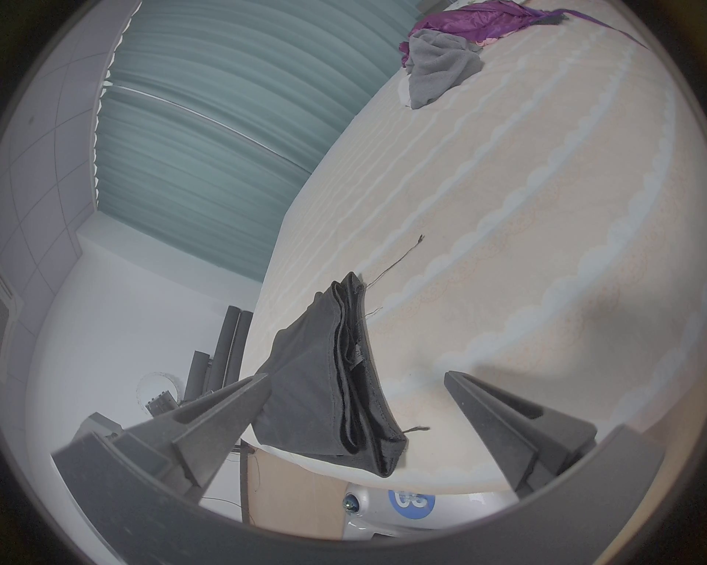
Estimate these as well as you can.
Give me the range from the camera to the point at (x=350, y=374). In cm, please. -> 17.1 centimeters
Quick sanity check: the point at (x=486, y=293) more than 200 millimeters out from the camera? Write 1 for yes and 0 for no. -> 0
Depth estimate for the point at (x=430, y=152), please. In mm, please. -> 216 millimeters
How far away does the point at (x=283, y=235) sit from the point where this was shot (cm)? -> 99.4 centimeters
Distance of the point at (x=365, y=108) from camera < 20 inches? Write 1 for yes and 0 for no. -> 0
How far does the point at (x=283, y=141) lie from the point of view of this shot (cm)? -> 123.9 centimeters
